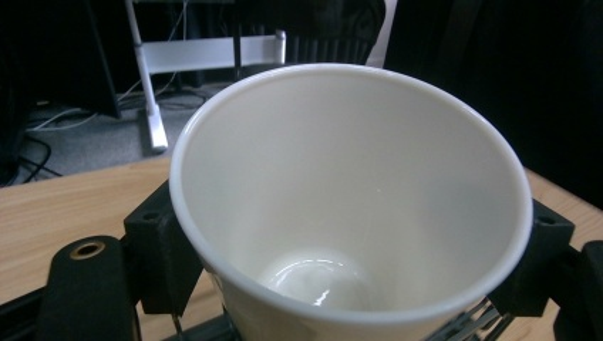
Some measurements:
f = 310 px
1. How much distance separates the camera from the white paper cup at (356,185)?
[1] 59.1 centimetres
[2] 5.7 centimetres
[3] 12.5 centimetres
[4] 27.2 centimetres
3
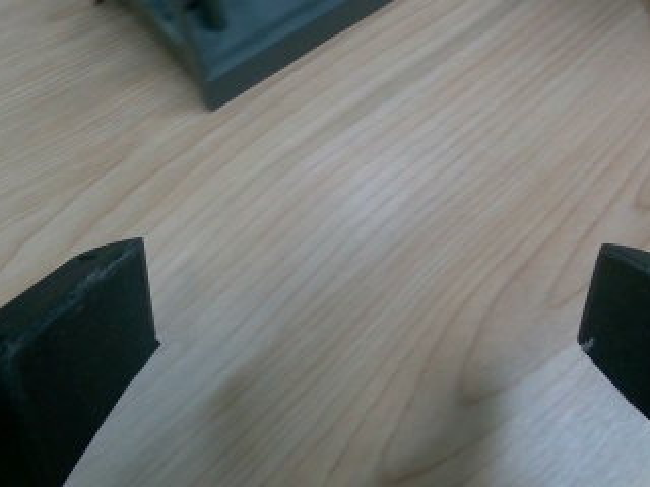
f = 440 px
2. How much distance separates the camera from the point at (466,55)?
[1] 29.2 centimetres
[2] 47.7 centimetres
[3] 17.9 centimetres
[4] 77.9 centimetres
3
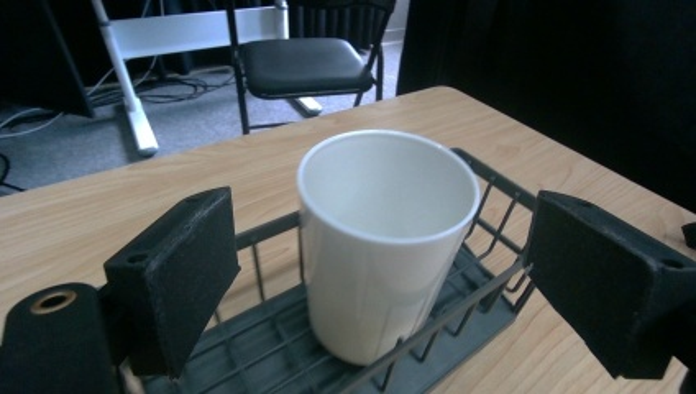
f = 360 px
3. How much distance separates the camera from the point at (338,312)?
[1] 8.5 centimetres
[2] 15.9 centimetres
2
